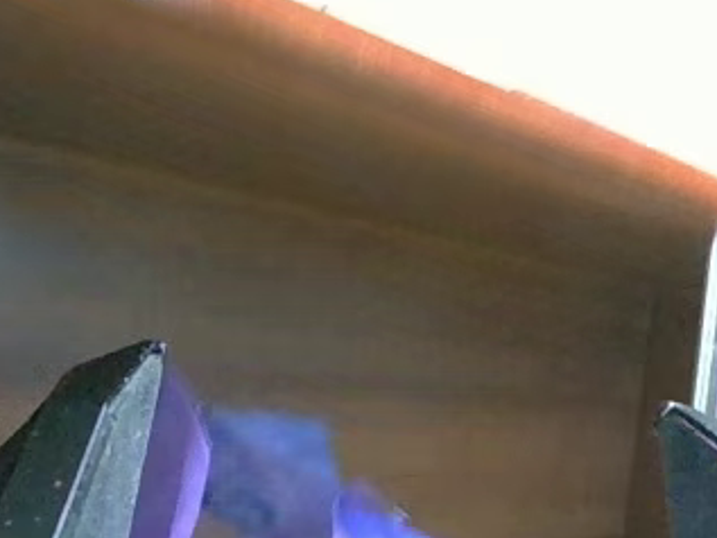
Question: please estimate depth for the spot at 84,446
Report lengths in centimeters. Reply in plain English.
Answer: The distance between the lens and the spot at 84,446 is 8.1 cm.

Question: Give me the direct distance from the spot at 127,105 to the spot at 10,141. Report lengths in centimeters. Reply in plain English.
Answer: The 3D distance between the spot at 127,105 and the spot at 10,141 comes to 5.8 cm.

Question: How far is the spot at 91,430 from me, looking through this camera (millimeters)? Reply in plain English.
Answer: In this image, the depth of the spot at 91,430 is roughly 83 mm.

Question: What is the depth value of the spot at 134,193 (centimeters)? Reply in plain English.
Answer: Measured from the camera, the spot at 134,193 is 23.4 cm away.

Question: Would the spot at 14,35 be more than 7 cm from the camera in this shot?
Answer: Yep.

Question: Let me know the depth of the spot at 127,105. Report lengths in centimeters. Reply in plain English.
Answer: Measured from the camera, the spot at 127,105 is 16.7 cm away.

